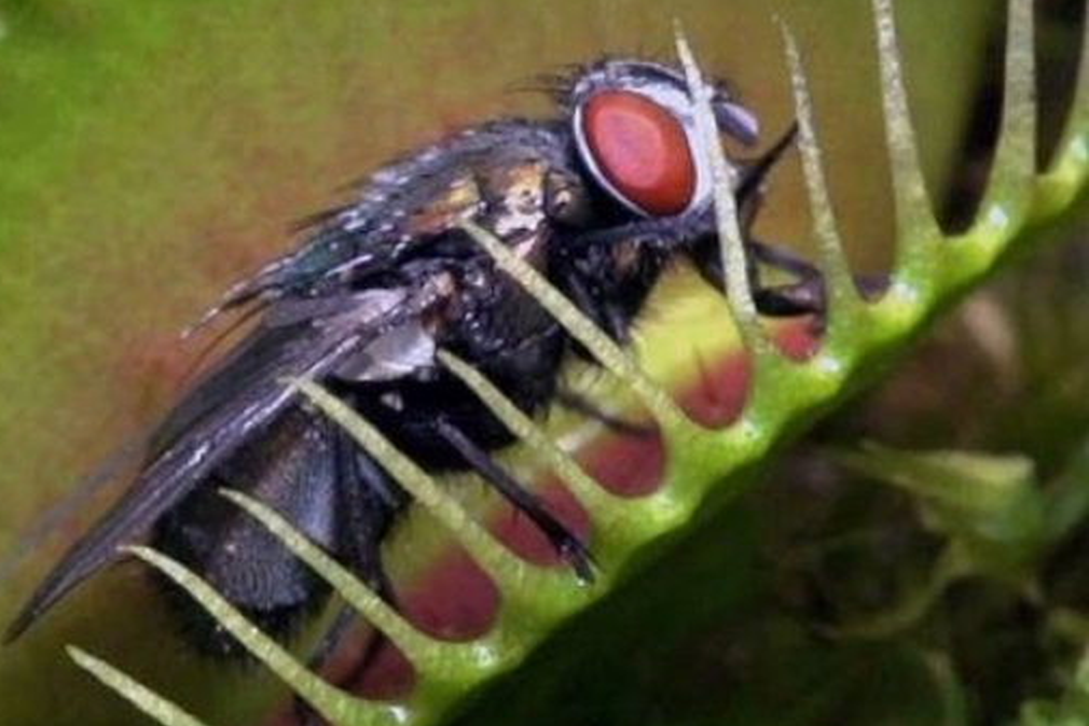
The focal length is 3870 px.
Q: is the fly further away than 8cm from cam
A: No
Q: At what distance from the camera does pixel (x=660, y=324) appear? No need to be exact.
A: 5cm
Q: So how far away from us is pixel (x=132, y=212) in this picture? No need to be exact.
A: 5cm
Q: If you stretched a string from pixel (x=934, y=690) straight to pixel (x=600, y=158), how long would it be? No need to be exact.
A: 1cm
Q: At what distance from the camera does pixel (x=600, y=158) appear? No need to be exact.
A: 4cm
